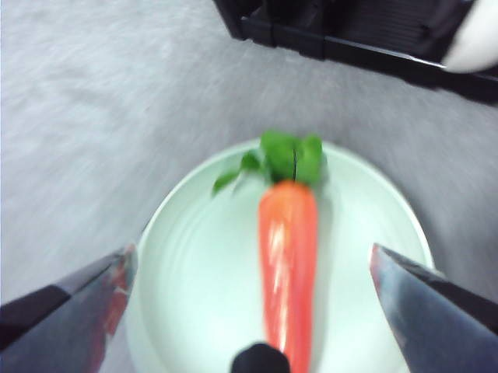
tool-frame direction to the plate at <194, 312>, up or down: Down
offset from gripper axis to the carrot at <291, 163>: Right 0.024 m, up 0.002 m
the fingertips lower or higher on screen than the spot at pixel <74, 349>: Higher
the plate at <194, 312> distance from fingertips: 0.141 m
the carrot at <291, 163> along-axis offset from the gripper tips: 0.105 m
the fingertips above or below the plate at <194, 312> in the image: Above
